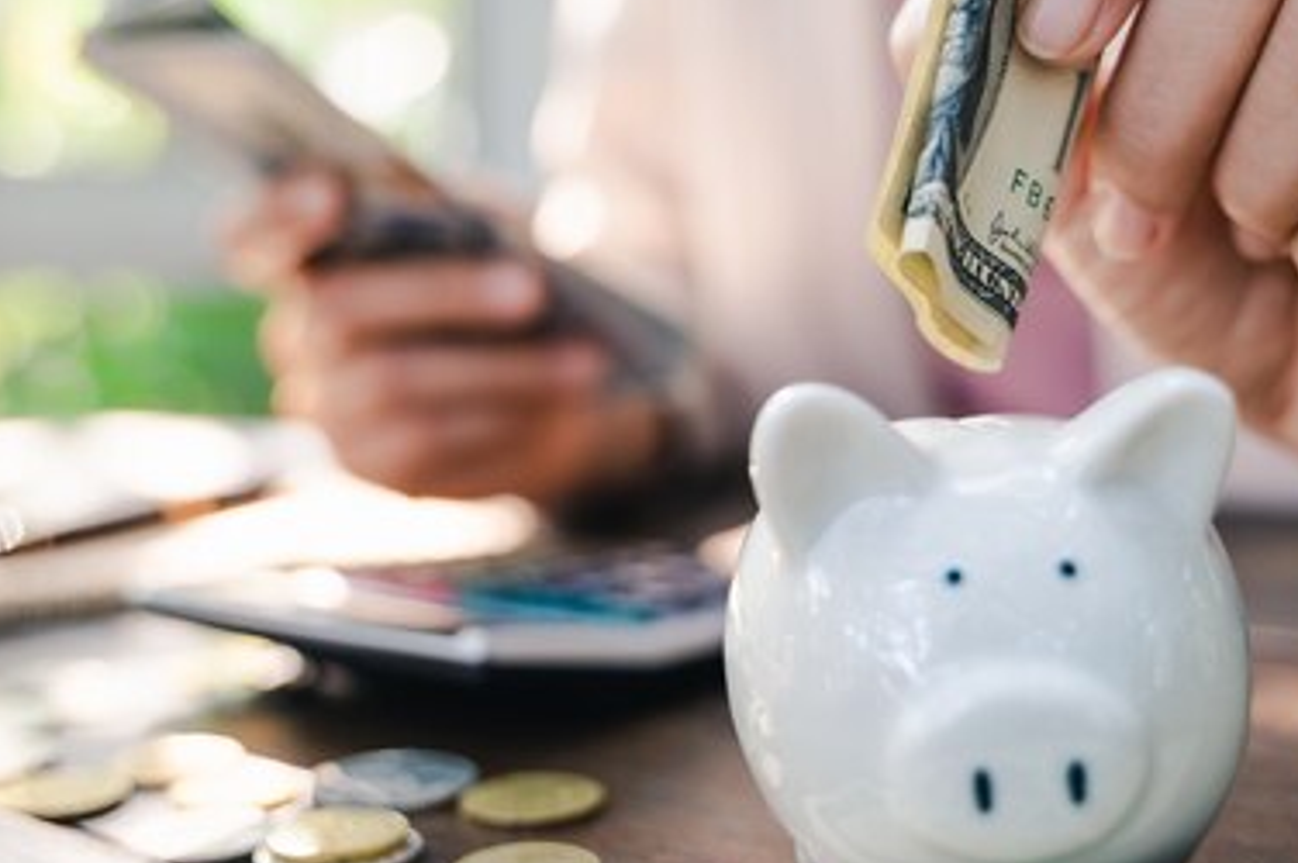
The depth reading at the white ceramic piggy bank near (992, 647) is 30 cm.
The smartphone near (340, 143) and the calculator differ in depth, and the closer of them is the calculator.
